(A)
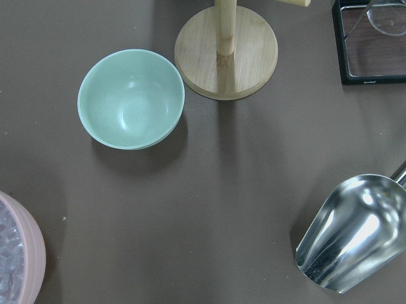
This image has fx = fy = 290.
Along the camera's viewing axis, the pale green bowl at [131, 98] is 16 in out.
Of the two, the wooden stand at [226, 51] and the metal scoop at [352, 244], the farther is the wooden stand.
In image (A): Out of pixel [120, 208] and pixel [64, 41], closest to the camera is pixel [120, 208].
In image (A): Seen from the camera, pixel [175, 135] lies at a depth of 16 in.
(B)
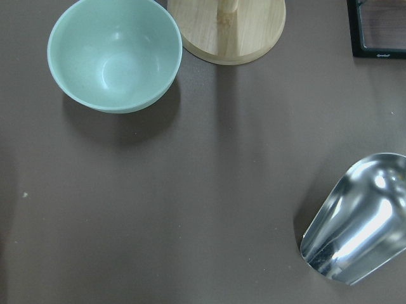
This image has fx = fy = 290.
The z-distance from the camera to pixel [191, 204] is 13 in.
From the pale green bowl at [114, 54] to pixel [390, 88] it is 13 in.
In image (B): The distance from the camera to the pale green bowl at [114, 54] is 14 in.
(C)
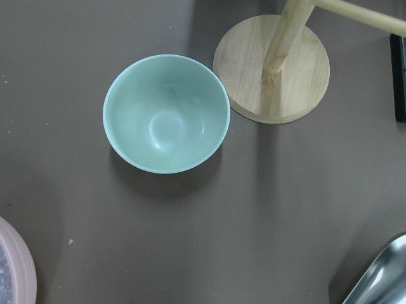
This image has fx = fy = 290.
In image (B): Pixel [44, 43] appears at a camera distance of 14 in.
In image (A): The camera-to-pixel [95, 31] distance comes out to 18 in.
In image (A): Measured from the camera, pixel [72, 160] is 16 in away.
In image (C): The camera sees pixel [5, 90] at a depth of 15 in.
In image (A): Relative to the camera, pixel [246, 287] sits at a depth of 14 in.
